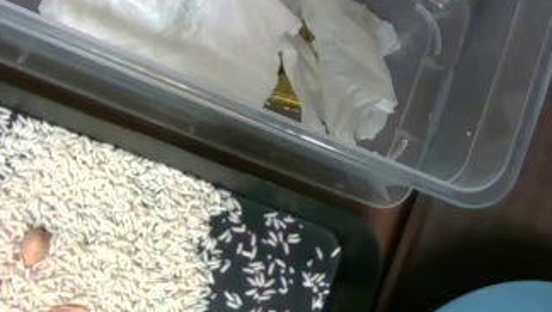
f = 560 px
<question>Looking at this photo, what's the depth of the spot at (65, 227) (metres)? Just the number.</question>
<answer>0.281</answer>
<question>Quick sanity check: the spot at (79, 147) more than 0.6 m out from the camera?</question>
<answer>no</answer>
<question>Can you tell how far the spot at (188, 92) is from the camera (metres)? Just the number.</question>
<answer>0.219</answer>
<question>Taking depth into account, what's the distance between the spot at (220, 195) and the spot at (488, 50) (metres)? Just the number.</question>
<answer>0.158</answer>
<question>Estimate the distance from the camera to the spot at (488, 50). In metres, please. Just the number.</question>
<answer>0.276</answer>
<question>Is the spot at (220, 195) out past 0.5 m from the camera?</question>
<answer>no</answer>
